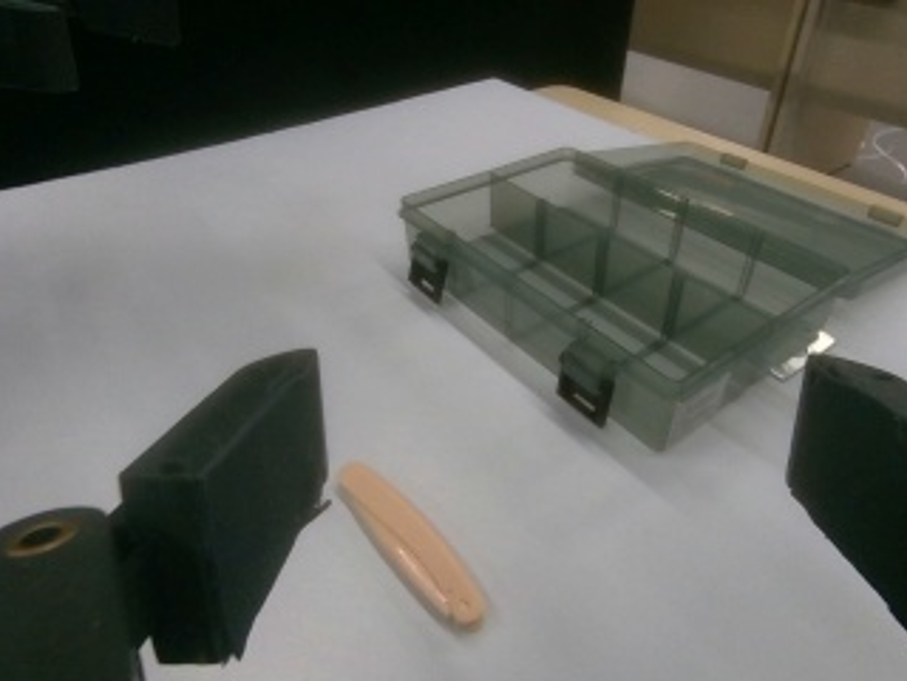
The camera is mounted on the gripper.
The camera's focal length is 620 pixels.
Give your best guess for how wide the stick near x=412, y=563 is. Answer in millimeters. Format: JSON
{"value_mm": 18}
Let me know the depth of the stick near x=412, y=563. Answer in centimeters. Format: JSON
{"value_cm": 20.7}
